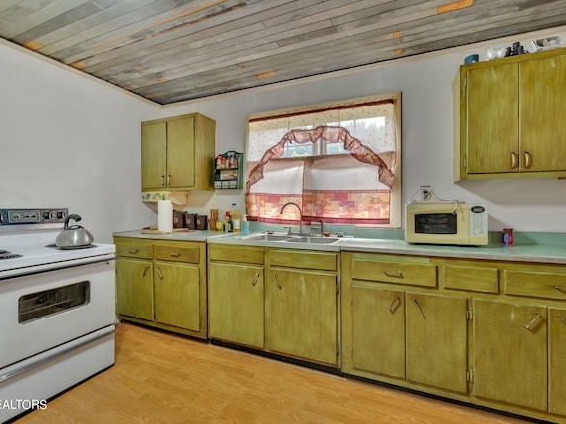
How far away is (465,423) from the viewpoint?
5.46 ft

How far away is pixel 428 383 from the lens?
184cm

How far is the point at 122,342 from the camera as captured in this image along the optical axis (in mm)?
2519

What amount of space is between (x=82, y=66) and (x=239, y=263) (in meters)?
2.30

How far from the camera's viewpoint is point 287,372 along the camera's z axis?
215 centimetres

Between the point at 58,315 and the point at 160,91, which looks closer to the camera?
the point at 58,315

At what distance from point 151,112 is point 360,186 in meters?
2.62

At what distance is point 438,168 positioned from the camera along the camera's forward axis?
2370mm

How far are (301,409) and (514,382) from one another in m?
1.23

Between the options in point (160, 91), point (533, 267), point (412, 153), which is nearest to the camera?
point (533, 267)

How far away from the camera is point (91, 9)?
179 cm

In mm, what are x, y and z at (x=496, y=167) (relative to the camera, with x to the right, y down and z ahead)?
(1438, -299, 1964)

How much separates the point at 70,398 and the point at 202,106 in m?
2.91

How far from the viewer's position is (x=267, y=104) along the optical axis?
2998 mm

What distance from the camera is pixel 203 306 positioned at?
2512 mm

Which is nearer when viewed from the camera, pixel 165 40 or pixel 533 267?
pixel 533 267

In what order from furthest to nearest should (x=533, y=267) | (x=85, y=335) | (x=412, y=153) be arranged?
(x=412, y=153) → (x=85, y=335) → (x=533, y=267)

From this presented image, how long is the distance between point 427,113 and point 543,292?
1501 mm

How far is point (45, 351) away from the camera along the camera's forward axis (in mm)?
1712

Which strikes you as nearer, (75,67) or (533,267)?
(533,267)

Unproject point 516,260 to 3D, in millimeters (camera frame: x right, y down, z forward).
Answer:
(1316, 272, 1648)

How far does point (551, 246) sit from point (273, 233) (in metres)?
2.11

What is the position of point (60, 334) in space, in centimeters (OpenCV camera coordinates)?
(-142, 78, 179)
